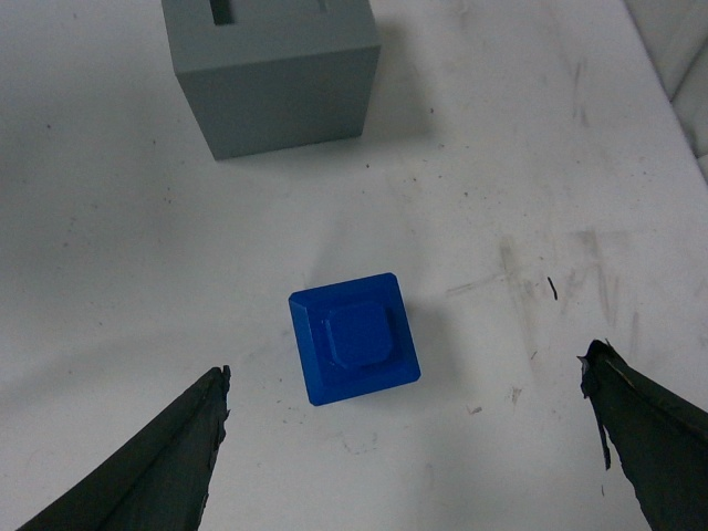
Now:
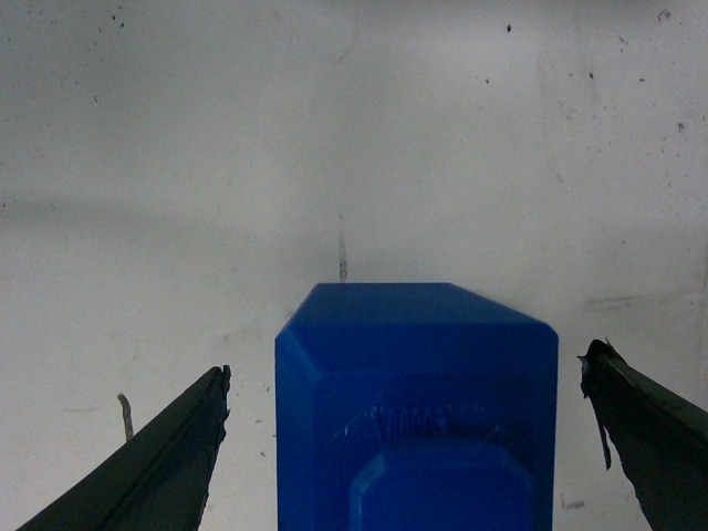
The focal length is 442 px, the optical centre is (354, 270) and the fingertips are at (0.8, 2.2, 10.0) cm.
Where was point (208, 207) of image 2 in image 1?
[229, 287]
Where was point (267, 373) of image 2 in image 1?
[278, 370]
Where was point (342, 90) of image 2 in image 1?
[290, 210]
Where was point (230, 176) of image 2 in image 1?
[239, 265]
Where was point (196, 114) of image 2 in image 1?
[215, 238]
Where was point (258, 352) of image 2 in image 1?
[271, 359]
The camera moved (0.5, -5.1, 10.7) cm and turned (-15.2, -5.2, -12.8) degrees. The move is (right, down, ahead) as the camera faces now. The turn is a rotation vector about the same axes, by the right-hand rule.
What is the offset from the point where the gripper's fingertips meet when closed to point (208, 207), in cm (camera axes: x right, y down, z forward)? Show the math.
Match in image 1: (229, 287)
Lens distortion: small
Without the rotation = (229, 287) rotated by (15.2, 5.2, 12.8) degrees = (280, 145)
Shift in x = 280 - 208 = 72 px
Pixels from centre = 280 - 354 = -74 px
Depth = (focal length * move right - pixels from centre * move ahead) / shift = (442 * 0.5 - (-74) * 10.7) / 72 = (221 - (-791.8)) / 72 = 1012.8 / 72 = 14.1 cm
Right of the camera = (x - centre x) * depth / focal length = (208 - 354) * 14.1 / 442 = -4.7 cm
Down from the camera = (y - centre y) * depth / focal length = (207 - 270) * 14.1 / 442 = -2.0 cm
From the fingertips = (right, down, depth) - fingertips = (-4.7, -2.0, 14.1) - (0.8, 2.2, 10.0) = (-5.5, -4.2, 4.1) cm
Between the fingers? no
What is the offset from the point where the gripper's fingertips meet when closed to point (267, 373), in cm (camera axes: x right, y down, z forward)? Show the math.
Match in image 1: (278, 370)
Lens distortion: small
Without the rotation = (278, 370) rotated by (15.2, 5.2, 12.8) degrees = (313, 237)
Shift in y = 237 - 373 = -136 px
Pixels from centre = 237 - 270 = -33 px
Depth = (focal length * move down - pixels from centre * move ahead) / shift = (442 * (-5.1) - (-33) * 10.7) / (-136) = (-2254.2 - (-353.1)) / (-136) = -1901.1 / (-136) = 14.0 cm
Right of the camera = (x - centre x) * depth / focal length = (267 - 354) * 14.0 / 442 = -2.8 cm
Down from the camera = (y - centre y) * depth / focal length = (373 - 270) * 14.0 / 442 = 3.3 cm
From the fingertips = (right, down, depth) - fingertips = (-2.8, 3.3, 14.0) - (0.8, 2.2, 10.0) = (-3.6, 1.1, 4.0) cm
Between the fingers? no
